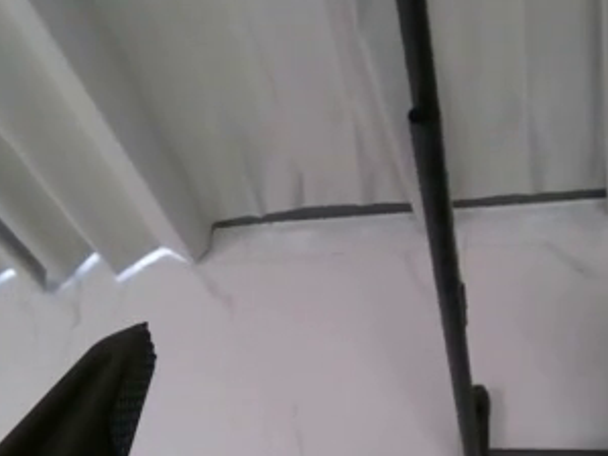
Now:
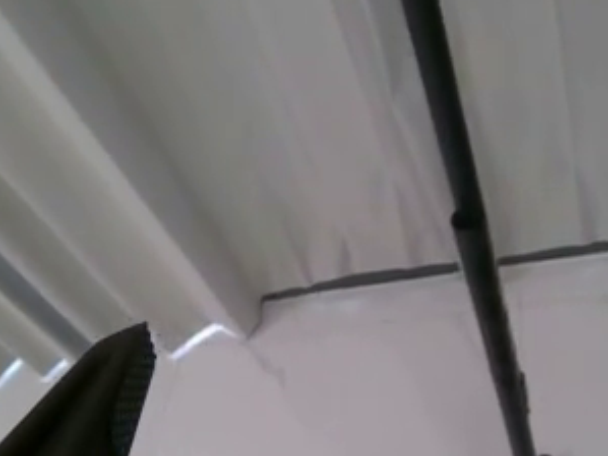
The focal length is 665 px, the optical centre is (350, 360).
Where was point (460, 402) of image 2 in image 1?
[403, 334]
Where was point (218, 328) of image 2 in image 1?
[167, 252]
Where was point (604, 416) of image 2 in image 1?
[537, 354]
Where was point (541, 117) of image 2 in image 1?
[501, 62]
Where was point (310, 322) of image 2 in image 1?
[261, 252]
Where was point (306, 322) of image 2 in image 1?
[257, 251]
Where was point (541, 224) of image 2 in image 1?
[493, 171]
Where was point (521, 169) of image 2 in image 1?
[478, 114]
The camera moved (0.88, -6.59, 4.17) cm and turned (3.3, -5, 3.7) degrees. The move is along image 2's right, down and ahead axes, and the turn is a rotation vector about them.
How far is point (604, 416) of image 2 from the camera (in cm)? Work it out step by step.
In image 1: (537, 354)
Lens distortion: small
With the camera's turn undone = (537, 354) rotated by (-3.3, 5, -3.7) degrees = (602, 378)
Parallax in y = 378 - 416 = -38 px
Pixels from centre = 378 - 360 = 18 px
Depth = (focal length · move down - pixels from centre · move ahead) / parallax = (665 · (-6.59) - 18 · 4.17) / (-38) = (-4382.35 - 75.06) / (-38) = -4457.41 / (-38) = 117.3 cm
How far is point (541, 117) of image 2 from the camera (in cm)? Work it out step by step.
In image 1: (501, 62)
Lens distortion: small
With the camera's turn undone = (501, 62) rotated by (-3.3, 5, -3.7) degrees = (540, 90)
Parallax in y = 90 - 117 = -27 px
Pixels from centre = 90 - 360 = -270 px
Depth = (focal length · move down - pixels from centre · move ahead) / parallax = (665 · (-6.59) - (-270) · 4.17) / (-27) = (-4382.35 - (-1125.9)) / (-27) = -3256.45 / (-27) = 120.6 cm
